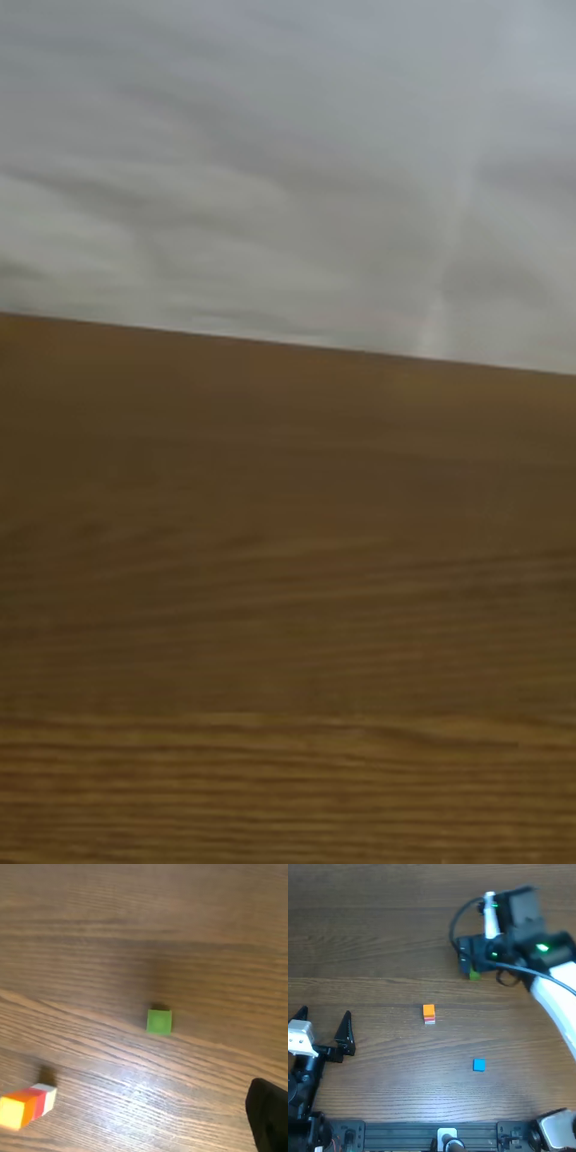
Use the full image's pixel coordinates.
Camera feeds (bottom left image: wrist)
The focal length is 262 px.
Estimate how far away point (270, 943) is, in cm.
30.1
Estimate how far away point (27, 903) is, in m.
0.356
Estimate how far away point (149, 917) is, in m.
0.327
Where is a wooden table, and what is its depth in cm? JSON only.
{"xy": [246, 929], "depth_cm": 30.7}
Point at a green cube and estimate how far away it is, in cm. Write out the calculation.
Position in the image: (160, 1021)
Edge pixels: (146, 1021), (171, 1021)
Size in pixels = 171 - 146 = 25 px
Actual size ≈ 2.7 cm
Depth = focal length × actual size / size in pixels = 262 × 2.7 / 25 = 28.3 cm
